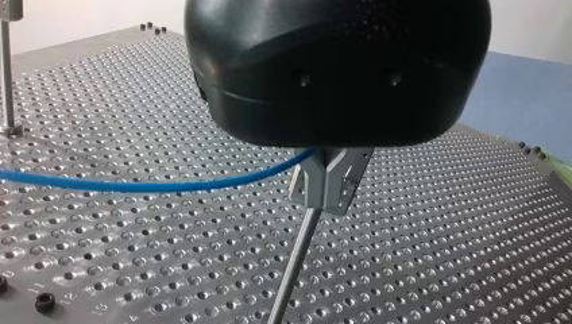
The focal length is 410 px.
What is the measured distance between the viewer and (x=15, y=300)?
0.232 meters

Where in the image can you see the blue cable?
[135, 184]

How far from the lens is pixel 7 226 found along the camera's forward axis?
0.281 m

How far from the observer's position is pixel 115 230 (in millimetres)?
304

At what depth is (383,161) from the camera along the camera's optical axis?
0.547m

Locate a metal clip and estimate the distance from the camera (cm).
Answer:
[331, 181], 15.8 cm

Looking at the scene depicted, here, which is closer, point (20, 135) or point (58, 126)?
point (20, 135)

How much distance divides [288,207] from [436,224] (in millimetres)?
166

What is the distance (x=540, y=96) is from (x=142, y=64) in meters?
0.983

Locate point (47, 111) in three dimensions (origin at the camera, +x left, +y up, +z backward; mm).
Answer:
(251, 66, -426)

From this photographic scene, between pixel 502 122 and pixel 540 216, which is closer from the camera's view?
pixel 540 216

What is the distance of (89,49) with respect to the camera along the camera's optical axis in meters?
0.618

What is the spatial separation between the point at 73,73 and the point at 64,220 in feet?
0.993

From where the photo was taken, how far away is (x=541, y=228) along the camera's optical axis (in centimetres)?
49.8

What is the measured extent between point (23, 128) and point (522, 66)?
3.909 ft

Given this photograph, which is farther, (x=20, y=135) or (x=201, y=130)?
(x=201, y=130)

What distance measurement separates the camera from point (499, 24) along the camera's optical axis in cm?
117.9

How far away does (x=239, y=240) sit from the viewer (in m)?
0.330

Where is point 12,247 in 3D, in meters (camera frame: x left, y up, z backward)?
(0.179, -0.047, -0.264)
